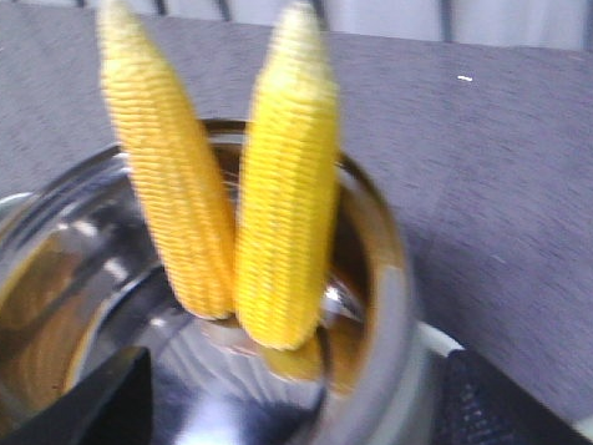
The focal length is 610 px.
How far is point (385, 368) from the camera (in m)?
0.251
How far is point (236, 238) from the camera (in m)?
0.352
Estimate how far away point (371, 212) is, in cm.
31.3
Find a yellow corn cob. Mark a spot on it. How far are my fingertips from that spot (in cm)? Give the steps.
Where the fingertips would meet: pixel (302, 392), depth ~ 12.0 cm
Yellow corn cob: pixel (177, 177), depth ~ 31.4 cm
Forward = object depth - fingertip depth = 31.4 - 12.0 = 19.4 cm
Right of the fingertips ~ -6.4 cm
Down from the fingertips ~ -6.2 cm
Straight-line distance = sqrt(forward**2 + right**2 + down**2) = sqrt(19.4**2 + (-6.4)**2 + (-6.2)**2) = 21.3 cm
